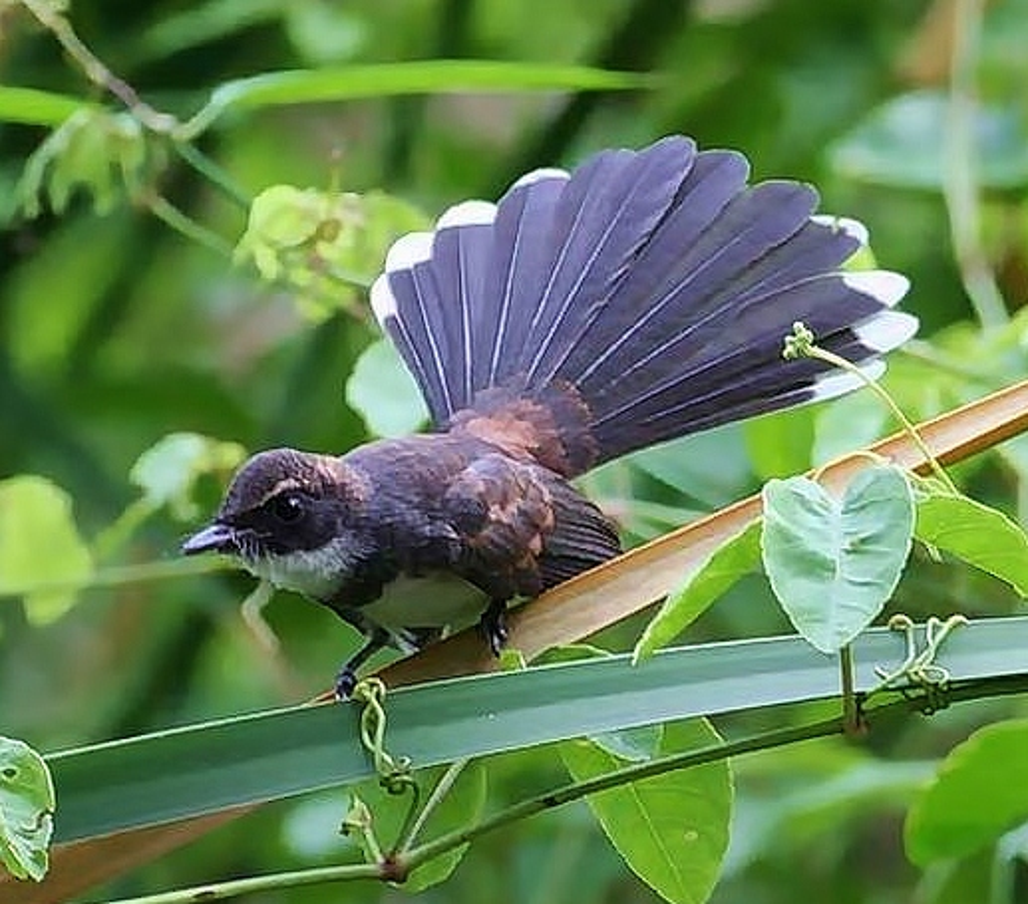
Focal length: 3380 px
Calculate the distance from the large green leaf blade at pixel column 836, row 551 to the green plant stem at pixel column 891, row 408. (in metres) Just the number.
0.088

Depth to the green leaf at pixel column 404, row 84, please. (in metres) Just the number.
0.888

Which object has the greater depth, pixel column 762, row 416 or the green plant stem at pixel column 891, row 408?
pixel column 762, row 416

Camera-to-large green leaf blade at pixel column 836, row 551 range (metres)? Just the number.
0.668

